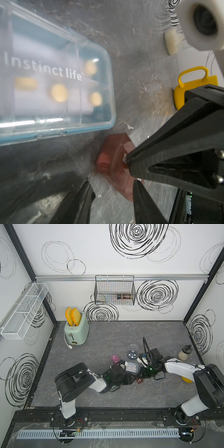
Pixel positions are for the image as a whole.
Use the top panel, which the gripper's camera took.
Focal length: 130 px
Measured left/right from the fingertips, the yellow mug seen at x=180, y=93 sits 7.3 inches to the right.
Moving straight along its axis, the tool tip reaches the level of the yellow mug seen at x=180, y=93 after 10.2 inches.
